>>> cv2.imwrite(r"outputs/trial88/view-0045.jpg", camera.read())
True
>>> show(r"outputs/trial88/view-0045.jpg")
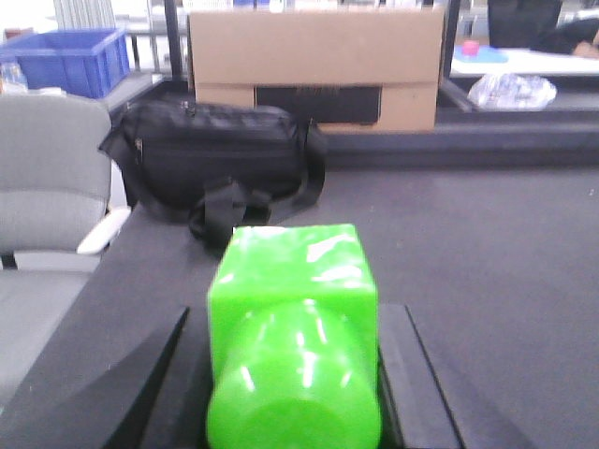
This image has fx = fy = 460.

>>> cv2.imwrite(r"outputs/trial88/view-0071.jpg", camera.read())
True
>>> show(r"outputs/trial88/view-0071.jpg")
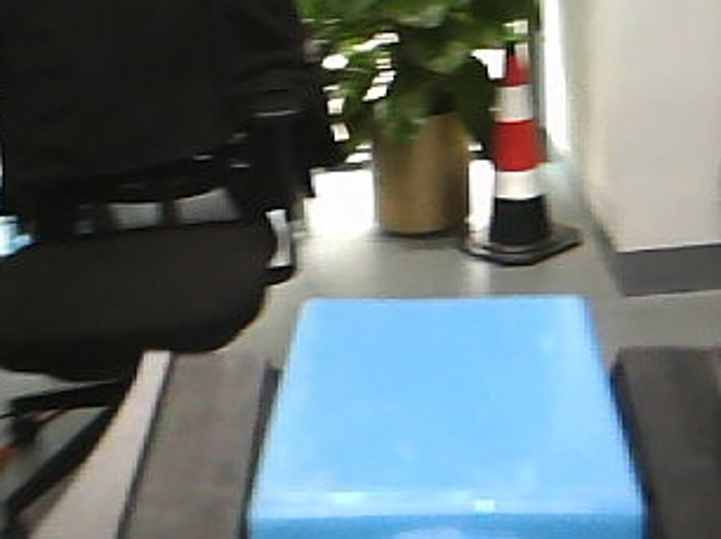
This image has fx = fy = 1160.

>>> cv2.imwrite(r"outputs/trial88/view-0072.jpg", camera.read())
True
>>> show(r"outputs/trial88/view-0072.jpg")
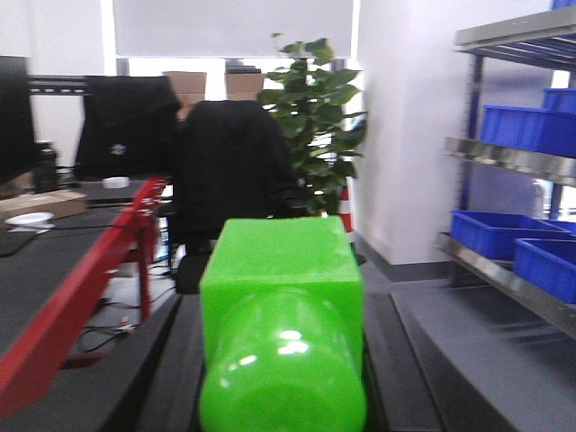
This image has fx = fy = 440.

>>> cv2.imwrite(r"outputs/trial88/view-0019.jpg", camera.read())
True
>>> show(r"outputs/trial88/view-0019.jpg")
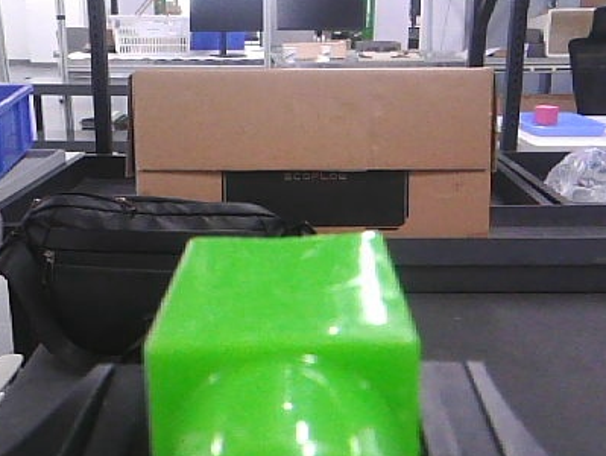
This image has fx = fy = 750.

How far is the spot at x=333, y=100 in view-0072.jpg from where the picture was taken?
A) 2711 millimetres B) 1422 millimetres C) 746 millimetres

A

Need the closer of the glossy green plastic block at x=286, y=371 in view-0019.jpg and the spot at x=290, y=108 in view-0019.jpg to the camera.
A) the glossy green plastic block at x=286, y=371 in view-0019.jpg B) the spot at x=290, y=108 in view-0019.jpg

A

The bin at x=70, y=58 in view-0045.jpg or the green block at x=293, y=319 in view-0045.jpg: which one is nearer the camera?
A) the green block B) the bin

A

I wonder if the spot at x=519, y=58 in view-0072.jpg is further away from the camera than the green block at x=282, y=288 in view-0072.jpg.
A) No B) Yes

B

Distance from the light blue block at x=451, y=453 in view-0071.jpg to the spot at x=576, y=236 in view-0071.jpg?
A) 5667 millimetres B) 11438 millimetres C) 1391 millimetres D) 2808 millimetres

D

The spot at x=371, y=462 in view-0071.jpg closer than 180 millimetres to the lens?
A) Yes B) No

A

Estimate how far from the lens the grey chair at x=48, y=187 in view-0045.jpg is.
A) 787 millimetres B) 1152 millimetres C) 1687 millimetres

B

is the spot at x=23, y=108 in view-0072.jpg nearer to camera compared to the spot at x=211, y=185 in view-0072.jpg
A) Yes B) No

A

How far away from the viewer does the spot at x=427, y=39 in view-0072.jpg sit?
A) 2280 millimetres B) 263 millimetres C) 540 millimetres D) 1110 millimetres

A

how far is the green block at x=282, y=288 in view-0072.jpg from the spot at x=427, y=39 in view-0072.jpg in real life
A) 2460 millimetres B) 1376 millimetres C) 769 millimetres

A

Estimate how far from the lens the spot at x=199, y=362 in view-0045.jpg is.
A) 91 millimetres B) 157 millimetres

A

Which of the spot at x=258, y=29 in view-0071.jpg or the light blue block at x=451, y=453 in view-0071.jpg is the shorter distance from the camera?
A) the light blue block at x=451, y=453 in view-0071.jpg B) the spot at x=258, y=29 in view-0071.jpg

A

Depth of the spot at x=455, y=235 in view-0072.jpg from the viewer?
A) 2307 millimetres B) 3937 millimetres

A

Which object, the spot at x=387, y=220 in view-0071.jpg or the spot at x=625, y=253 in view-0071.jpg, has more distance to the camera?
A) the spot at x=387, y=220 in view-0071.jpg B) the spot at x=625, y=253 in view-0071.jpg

A

